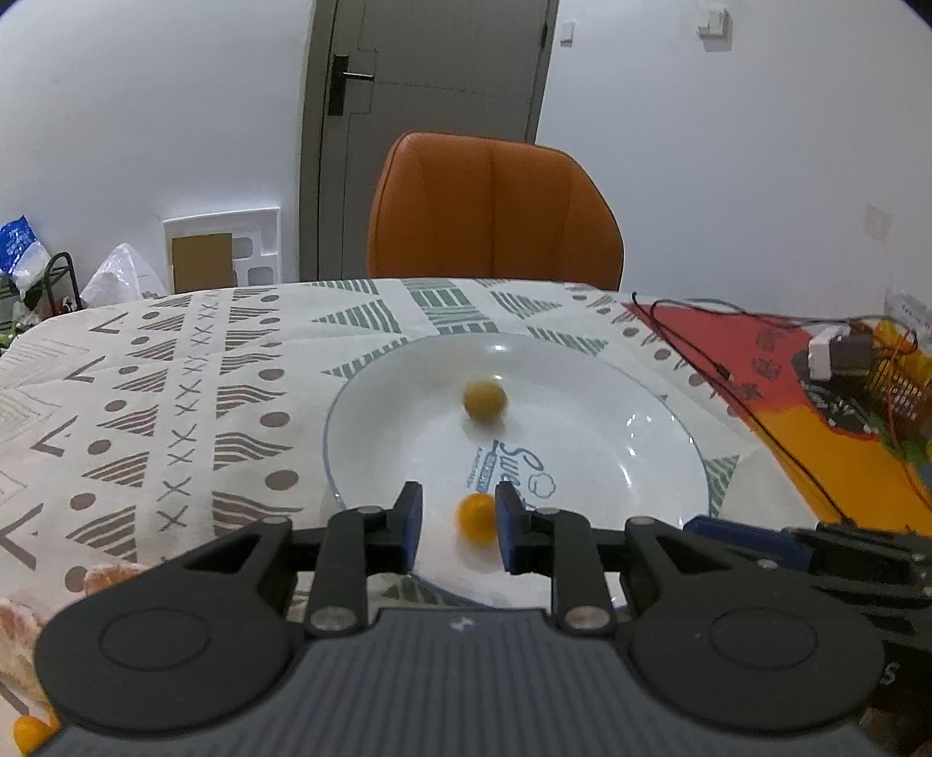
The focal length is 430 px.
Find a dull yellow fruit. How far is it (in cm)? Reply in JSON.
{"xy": [485, 399], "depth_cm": 26.5}
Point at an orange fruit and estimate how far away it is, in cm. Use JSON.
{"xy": [476, 517], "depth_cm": 19.1}
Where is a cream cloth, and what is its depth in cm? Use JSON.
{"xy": [175, 395], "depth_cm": 25.3}
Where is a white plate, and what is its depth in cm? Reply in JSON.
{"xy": [657, 460], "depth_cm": 23.9}
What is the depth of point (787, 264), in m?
0.666
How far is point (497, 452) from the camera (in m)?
0.256
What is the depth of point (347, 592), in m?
0.067
